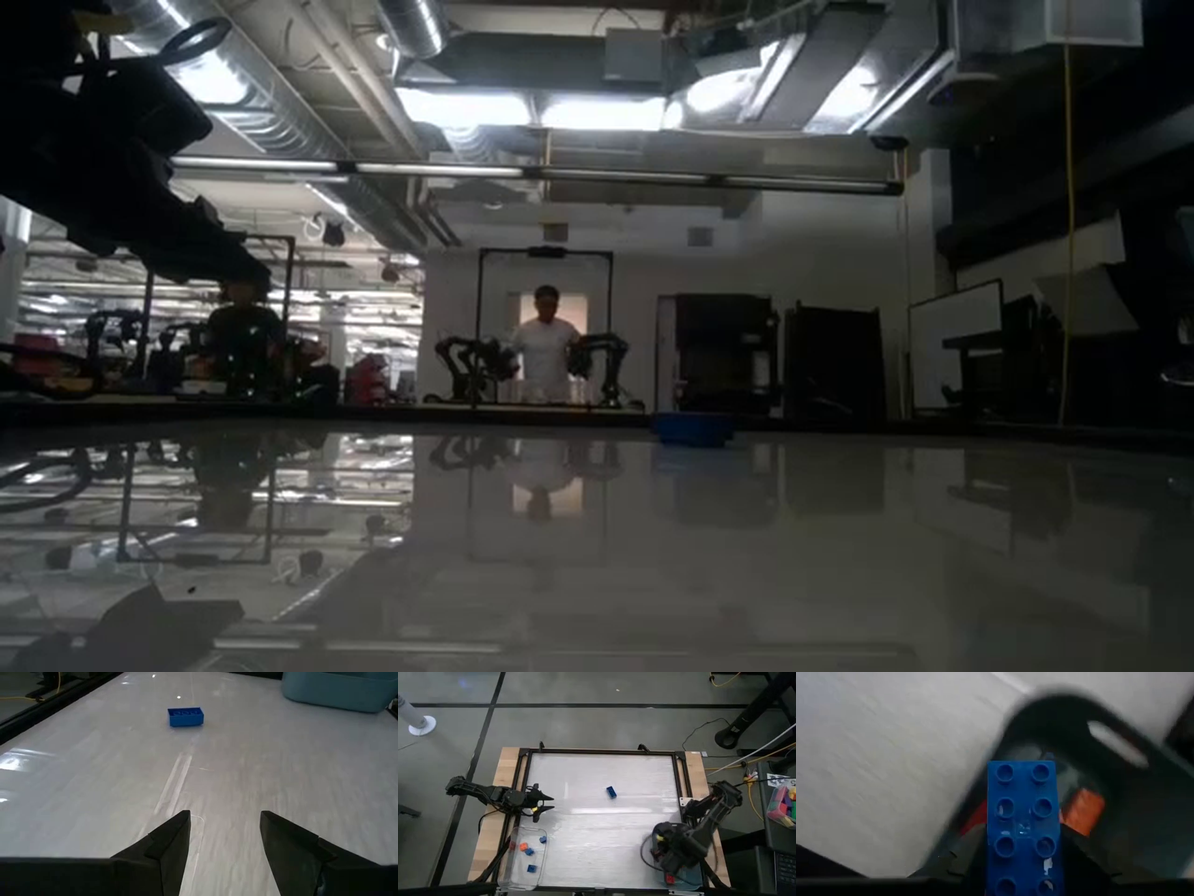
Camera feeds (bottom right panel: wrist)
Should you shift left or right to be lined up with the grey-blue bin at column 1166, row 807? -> Right.
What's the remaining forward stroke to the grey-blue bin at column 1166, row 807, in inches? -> 3.9 inches.
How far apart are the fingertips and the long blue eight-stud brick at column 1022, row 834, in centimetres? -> 1.5 centimetres.
